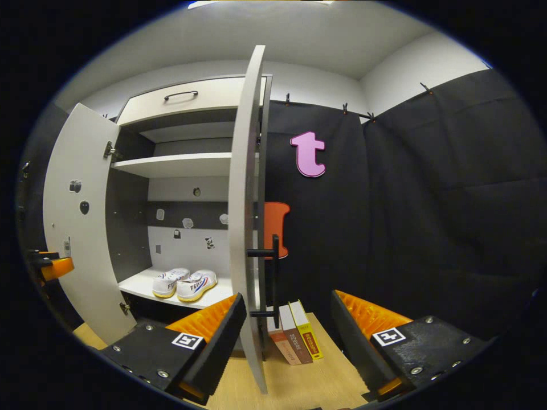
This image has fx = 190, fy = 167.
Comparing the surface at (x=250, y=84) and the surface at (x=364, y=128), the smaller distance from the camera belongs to the surface at (x=250, y=84).
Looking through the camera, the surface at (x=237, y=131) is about 16.2 centimeters away.
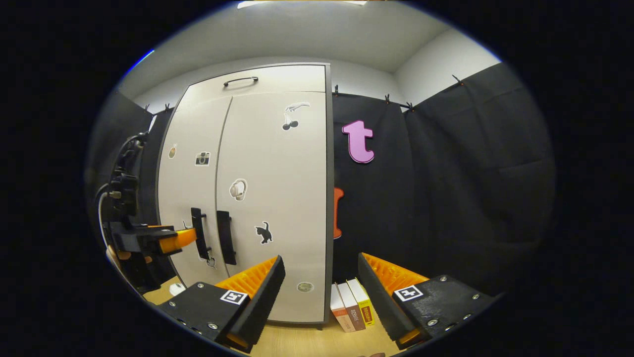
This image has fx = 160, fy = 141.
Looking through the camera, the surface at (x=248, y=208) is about 31.3 centimeters away.
